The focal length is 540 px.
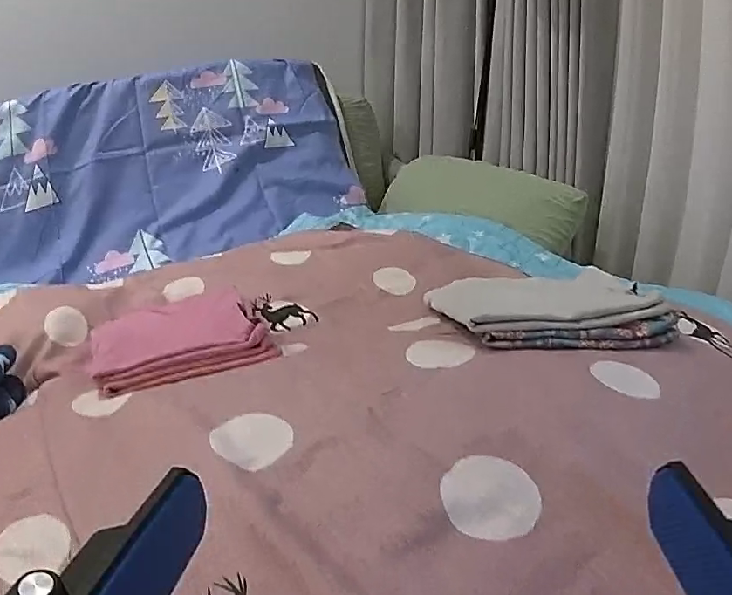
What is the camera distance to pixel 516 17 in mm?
1133

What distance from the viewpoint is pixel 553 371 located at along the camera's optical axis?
48.0 centimetres

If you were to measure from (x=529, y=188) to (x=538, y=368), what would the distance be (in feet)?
2.233

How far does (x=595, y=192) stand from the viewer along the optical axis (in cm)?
112.3

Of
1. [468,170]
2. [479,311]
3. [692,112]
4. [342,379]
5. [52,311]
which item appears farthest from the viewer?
[468,170]

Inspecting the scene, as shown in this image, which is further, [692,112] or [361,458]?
[692,112]

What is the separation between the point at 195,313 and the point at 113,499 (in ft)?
1.072

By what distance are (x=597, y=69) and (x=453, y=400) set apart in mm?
924

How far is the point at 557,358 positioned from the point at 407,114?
1.217 meters

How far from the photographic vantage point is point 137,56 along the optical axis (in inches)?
47.84

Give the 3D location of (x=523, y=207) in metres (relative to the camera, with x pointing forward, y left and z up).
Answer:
(1.053, -0.317, 0.187)

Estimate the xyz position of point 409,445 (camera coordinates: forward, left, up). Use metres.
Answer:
(0.402, -0.032, -0.114)

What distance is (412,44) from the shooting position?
145.5cm

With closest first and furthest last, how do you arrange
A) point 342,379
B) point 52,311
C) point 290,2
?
point 342,379 < point 52,311 < point 290,2

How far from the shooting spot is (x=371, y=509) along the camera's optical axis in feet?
1.132

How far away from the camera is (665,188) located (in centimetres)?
100.2

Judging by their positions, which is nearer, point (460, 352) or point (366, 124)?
point (460, 352)

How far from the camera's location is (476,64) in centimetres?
130.0

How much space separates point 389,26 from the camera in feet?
4.976

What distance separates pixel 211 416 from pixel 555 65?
105.3 centimetres

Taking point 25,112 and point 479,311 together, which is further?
point 25,112

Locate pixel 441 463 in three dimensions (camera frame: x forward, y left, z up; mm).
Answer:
(383, -55, -124)

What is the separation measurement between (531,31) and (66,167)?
1.087 metres
